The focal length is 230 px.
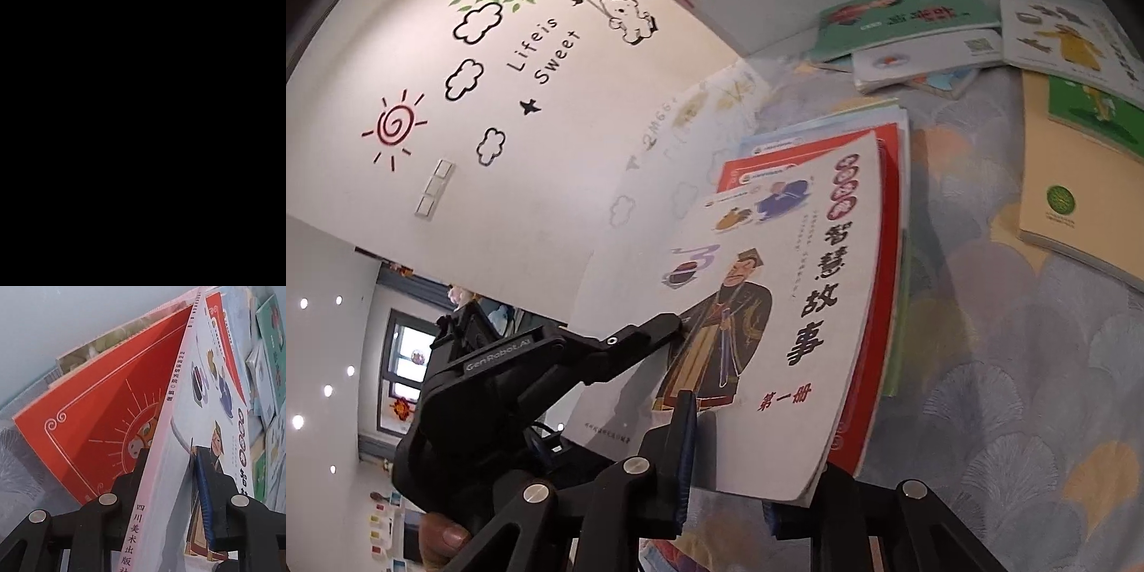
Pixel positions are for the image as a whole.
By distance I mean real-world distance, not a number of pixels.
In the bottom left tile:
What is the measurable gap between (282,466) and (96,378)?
588mm

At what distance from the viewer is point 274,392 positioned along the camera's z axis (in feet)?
1.295

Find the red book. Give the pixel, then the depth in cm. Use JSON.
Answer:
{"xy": [108, 415], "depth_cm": 14.0}

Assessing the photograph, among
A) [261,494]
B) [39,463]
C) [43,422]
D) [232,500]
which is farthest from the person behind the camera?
[261,494]

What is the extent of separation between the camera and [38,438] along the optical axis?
11.1cm

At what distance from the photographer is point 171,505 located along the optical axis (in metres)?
0.094

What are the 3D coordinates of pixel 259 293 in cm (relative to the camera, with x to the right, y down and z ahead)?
(21.8, -25.3, 34.8)

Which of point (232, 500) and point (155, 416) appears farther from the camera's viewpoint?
point (155, 416)

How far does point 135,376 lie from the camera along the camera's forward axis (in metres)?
0.148

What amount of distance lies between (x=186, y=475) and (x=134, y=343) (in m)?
0.088

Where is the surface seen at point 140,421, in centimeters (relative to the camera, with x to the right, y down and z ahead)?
(-0.2, -0.5, 15.8)

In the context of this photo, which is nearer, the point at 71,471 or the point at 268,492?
the point at 71,471

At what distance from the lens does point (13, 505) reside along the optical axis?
0.128 meters

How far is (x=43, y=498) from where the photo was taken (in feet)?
0.468

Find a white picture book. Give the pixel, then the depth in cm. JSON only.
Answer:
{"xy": [177, 476], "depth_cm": 10.3}

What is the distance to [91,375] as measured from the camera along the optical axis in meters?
0.127

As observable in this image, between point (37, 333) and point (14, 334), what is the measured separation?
0.050 feet

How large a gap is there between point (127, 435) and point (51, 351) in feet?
0.242

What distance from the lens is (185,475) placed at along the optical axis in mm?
108
